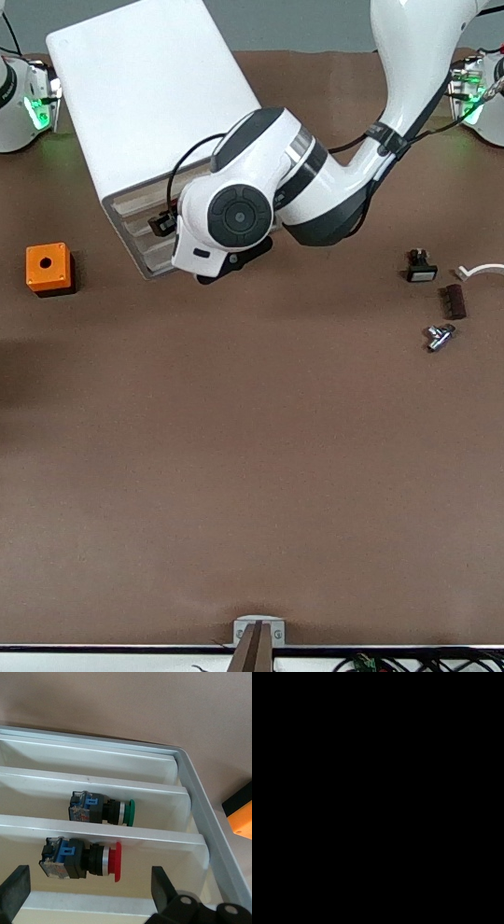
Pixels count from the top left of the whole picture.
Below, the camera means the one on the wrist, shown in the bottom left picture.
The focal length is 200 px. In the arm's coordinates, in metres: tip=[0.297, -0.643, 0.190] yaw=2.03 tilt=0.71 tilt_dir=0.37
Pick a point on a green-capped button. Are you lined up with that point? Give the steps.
Green-capped button: pixel (102, 810)
Where the gripper would land if lowered straight down: (95, 833)
Error right in the picture ≈ 0.003 m
Error up in the picture ≈ -0.018 m (measured parallel to the ground, though from here the point appears above the landing spot)
Picture right, in the arm's axes = (cos(yaw), sin(yaw)) = (cos(2.03), sin(2.03)) = (-0.443, 0.896)
Picture up, in the arm's axes = (-sin(yaw), cos(yaw)) = (-0.896, -0.443)
Move = error right × picture right + error up × picture up = 0.003 × (-0.443, 0.896) + (-0.018) × (-0.896, -0.443) = (0.015, 0.011) m
Target = tip + move = (0.297, -0.643) + (0.015, 0.011) = (0.312, -0.632) m
Length of the move = √(0.015² + 0.011²) = 0.019 m
Lined up (within 0.02 m)? 0.019 < 0.02, so yes
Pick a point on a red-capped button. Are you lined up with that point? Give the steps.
Red-capped button: pixel (82, 859)
Where the gripper would land if lowered straight down: (95, 833)
Error right in the picture ≈ -0.013 m
Error up in the picture ≈ -0.019 m
Picture right, in the arm's axes = (cos(yaw), sin(yaw)) = (cos(2.03), sin(2.03)) = (-0.443, 0.896)
Picture up, in the arm's axes = (-sin(yaw), cos(yaw)) = (-0.896, -0.443)
Move = error right × picture right + error up × picture up = -0.013 × (-0.443, 0.896) + (-0.019) × (-0.896, -0.443) = (0.023, -0.003) m
Target = tip + move = (0.297, -0.643) + (0.023, -0.003) = (0.320, -0.646) m
Length of the move = √(0.023² + (-0.003)²) = 0.023 m
Lined up (within 0.02 m)? 0.023 ≥ 0.02, so no
